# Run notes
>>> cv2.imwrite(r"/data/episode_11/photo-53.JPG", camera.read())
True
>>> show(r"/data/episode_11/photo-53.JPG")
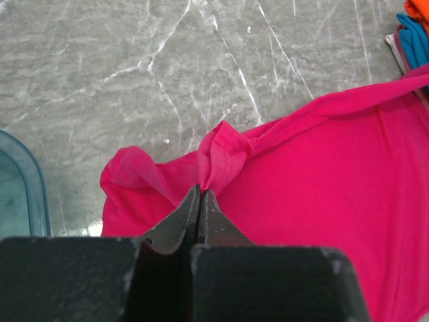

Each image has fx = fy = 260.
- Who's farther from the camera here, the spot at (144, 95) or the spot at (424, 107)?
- the spot at (424, 107)
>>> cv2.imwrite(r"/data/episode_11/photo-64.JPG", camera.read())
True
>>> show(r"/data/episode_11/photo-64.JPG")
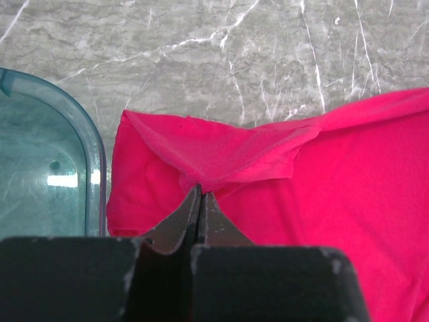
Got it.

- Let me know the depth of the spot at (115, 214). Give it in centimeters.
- 26.9 cm
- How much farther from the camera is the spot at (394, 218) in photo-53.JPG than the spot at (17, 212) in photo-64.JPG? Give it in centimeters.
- 14.1 cm
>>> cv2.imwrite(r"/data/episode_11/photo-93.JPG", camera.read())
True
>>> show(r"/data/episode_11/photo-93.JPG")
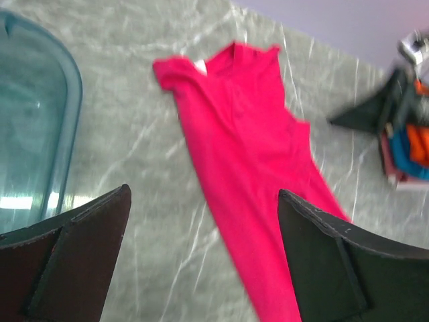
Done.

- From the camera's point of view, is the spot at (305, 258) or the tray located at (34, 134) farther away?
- the tray located at (34, 134)
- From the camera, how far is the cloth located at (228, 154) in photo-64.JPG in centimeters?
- 27.6 cm
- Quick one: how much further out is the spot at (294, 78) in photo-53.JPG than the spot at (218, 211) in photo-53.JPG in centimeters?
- 33.7 cm
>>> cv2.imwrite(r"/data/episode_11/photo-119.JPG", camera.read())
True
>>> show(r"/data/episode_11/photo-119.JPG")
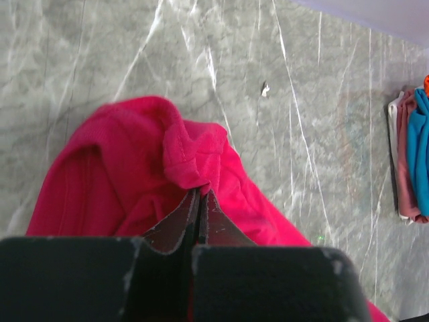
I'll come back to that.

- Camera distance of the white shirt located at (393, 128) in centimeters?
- 41.6 cm
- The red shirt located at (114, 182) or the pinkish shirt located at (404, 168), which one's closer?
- the red shirt
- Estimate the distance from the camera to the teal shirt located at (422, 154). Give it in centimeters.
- 39.1 cm
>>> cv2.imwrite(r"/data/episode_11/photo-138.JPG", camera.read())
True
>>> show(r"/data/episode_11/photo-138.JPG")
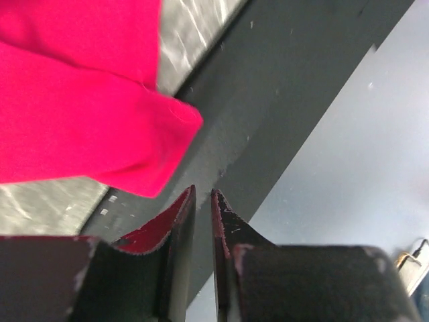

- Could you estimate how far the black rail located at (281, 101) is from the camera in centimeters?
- 21.5 cm
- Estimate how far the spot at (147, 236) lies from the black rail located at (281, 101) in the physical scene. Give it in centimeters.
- 17.2 cm
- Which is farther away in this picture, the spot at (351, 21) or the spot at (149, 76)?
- the spot at (351, 21)
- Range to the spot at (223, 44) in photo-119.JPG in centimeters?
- 20.7 cm
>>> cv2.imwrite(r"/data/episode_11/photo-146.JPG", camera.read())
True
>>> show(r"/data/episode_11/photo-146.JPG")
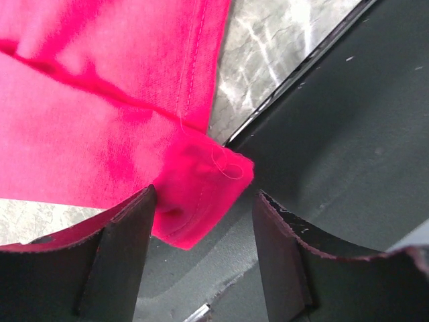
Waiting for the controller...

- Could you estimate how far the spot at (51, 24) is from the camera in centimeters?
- 13.3 cm
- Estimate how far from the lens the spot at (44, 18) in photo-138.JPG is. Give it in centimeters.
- 13.3 cm
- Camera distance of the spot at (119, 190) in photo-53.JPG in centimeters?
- 31.0 cm
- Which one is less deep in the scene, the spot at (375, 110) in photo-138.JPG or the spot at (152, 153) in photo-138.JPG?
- the spot at (152, 153) in photo-138.JPG
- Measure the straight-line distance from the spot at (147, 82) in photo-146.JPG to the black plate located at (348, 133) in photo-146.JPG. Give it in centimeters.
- 11.5 cm
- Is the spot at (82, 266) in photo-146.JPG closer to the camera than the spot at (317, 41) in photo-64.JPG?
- yes
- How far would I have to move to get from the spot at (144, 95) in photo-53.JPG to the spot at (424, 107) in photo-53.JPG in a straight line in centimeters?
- 49.7 cm
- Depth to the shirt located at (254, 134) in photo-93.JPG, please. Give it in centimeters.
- 42.9 cm
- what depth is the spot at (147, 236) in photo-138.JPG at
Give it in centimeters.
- 8.0 cm
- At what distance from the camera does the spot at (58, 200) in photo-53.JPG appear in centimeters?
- 30.5 cm
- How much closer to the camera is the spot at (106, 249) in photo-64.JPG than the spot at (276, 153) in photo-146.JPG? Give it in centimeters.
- 11.7 cm
